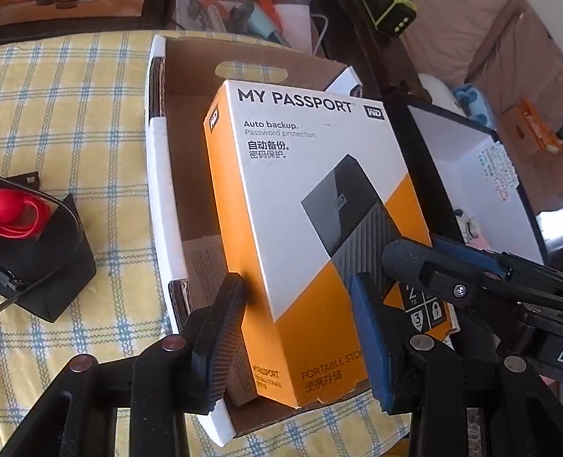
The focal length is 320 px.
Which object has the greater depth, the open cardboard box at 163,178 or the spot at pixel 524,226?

The spot at pixel 524,226.

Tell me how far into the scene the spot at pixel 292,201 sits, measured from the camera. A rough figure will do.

0.13 meters.

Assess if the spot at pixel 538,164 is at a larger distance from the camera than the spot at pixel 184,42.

Yep.

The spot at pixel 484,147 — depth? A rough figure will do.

0.50 meters.

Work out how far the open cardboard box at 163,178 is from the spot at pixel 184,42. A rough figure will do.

0.12 meters.

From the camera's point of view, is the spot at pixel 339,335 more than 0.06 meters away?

Yep.

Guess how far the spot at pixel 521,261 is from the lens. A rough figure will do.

0.15 meters.

